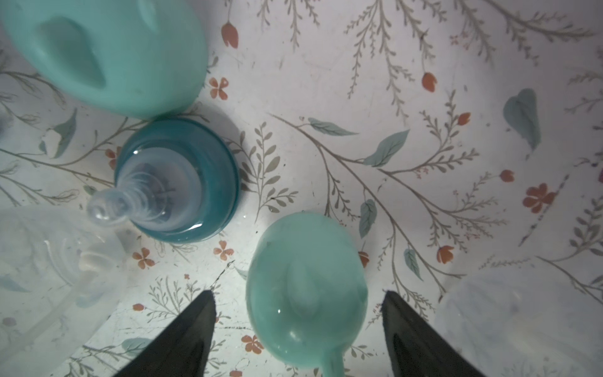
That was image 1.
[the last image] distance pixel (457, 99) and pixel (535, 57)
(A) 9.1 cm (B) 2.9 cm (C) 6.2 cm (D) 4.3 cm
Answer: (D)
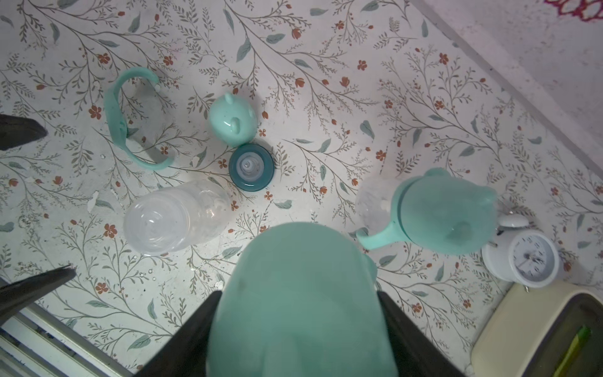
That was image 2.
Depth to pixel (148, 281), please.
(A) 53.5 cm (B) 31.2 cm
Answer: (B)
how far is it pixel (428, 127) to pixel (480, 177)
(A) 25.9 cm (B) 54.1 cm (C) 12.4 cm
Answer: (C)
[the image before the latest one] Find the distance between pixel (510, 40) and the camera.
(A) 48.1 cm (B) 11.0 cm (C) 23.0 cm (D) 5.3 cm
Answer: (B)
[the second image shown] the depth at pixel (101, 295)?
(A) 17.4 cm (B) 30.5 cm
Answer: (B)
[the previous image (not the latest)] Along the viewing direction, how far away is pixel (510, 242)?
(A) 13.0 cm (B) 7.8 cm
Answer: (A)
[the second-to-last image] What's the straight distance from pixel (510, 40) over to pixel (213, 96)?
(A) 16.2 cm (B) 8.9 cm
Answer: (A)
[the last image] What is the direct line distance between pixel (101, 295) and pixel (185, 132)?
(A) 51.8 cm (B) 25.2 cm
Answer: (B)
